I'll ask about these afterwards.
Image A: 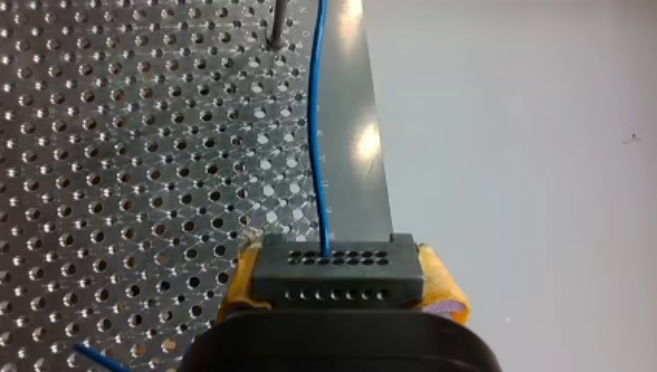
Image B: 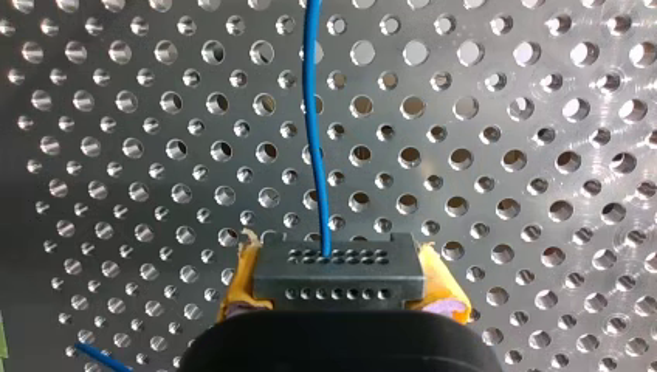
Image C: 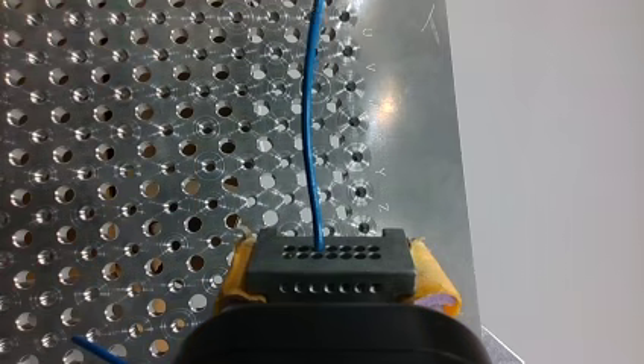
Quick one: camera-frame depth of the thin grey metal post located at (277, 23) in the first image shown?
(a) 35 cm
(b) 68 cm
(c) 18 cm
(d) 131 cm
(a)
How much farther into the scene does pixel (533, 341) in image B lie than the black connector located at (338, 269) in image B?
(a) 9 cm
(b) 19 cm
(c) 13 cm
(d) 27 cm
(a)
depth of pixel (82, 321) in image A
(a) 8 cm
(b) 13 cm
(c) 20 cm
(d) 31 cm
(d)
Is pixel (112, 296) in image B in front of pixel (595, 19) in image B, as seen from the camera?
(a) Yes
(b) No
(b)
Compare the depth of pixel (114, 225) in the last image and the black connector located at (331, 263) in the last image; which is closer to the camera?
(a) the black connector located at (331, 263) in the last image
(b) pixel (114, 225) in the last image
(a)
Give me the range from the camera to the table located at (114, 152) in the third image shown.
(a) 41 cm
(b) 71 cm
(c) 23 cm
(c)
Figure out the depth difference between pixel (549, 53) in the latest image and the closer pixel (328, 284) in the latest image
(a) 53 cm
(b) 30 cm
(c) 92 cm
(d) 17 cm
(d)
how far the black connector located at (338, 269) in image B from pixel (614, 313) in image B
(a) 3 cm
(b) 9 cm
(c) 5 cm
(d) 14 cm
(d)
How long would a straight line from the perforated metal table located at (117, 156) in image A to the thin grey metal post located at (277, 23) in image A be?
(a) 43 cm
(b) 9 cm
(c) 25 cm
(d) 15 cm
(d)
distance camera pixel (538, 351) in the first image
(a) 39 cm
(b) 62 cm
(a)
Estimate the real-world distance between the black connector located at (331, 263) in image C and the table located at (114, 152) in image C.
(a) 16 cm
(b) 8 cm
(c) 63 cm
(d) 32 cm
(a)
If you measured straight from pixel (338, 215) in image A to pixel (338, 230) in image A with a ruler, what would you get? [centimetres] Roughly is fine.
1 cm
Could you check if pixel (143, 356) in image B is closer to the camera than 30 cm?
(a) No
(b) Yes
(b)
